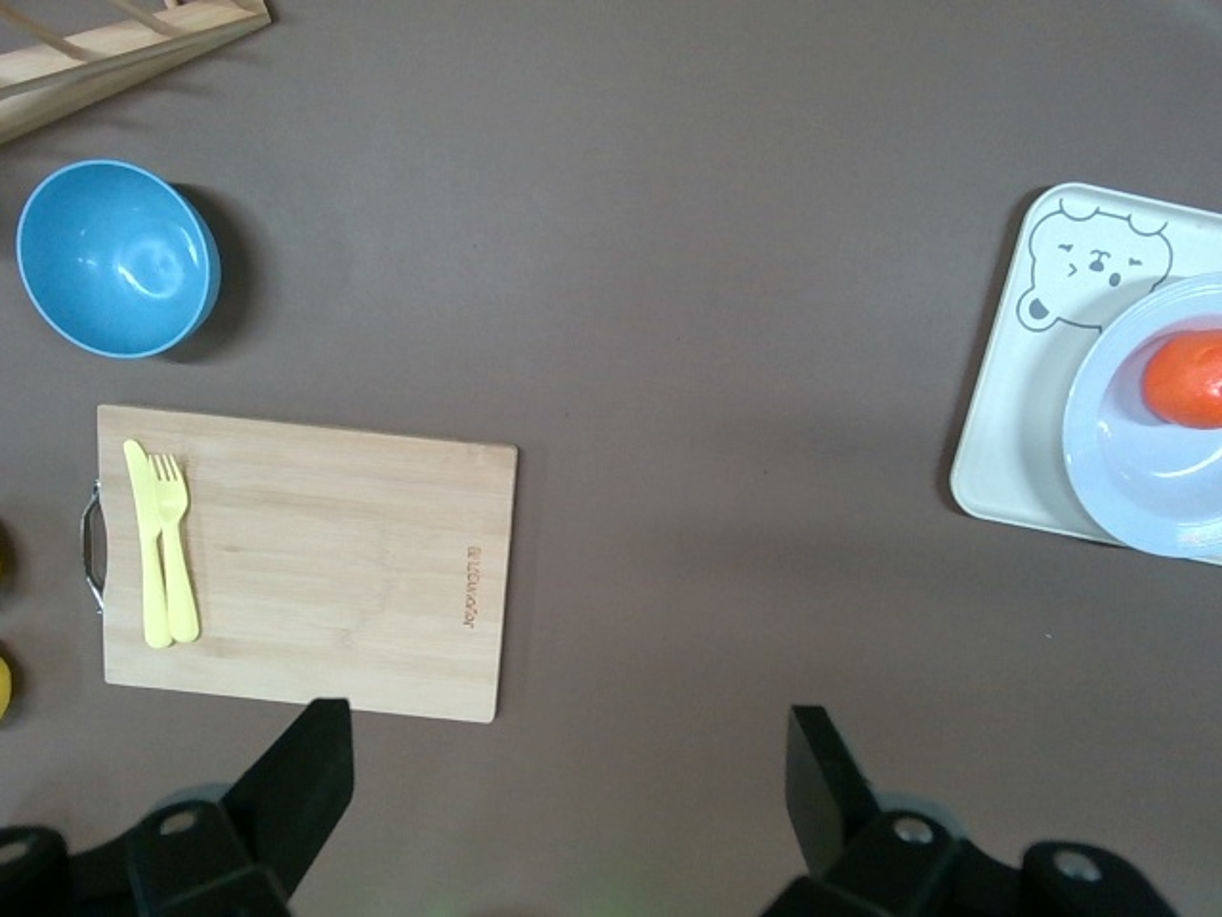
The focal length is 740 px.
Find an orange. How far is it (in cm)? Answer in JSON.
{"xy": [1188, 379], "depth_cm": 53.6}
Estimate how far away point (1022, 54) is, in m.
0.550
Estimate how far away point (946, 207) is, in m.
0.570
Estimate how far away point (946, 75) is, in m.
0.552
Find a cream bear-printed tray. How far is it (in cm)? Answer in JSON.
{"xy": [1011, 432], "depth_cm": 59.9}
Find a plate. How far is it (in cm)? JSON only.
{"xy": [1127, 476], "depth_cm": 60.7}
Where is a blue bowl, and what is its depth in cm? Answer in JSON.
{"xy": [115, 258], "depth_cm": 55.0}
